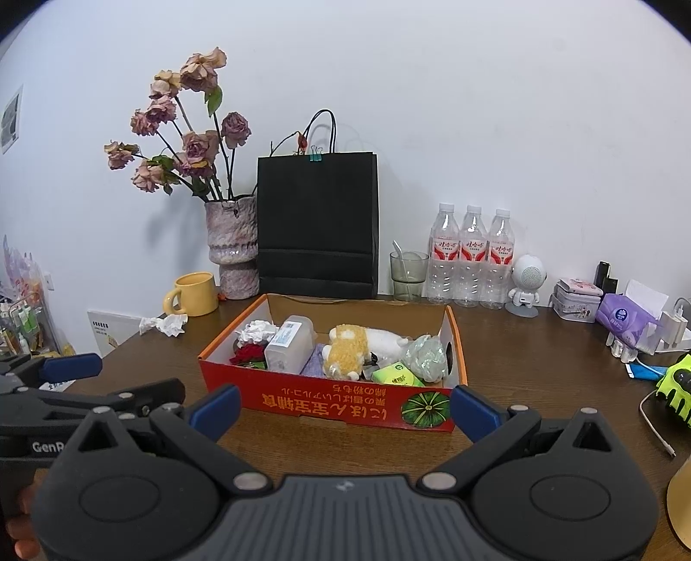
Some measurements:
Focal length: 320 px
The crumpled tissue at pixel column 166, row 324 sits 0.597 m from the camera.
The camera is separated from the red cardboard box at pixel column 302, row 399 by 0.370 m.
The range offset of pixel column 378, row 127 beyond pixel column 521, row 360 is 0.131 m.
